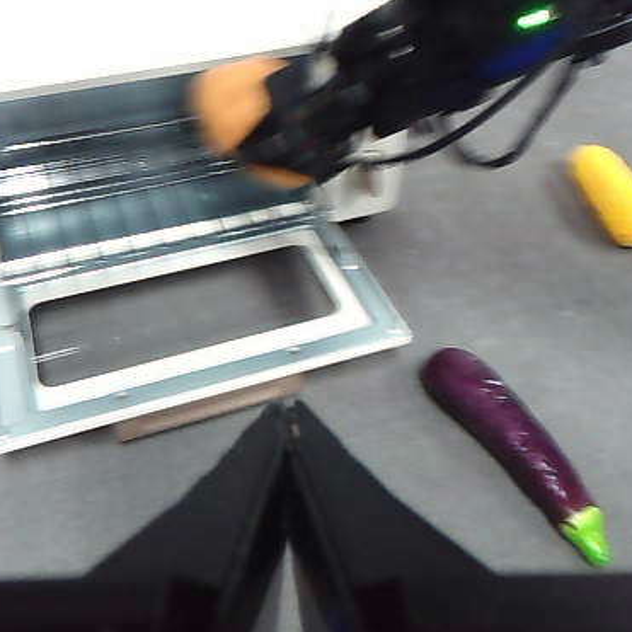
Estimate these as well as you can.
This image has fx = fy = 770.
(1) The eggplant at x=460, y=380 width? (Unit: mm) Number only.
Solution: 35
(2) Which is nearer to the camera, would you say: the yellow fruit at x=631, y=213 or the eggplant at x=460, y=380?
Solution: eggplant
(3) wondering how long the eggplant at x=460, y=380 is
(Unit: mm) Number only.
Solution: 154
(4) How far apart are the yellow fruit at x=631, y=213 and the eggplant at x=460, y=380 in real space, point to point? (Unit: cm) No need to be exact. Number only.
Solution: 25
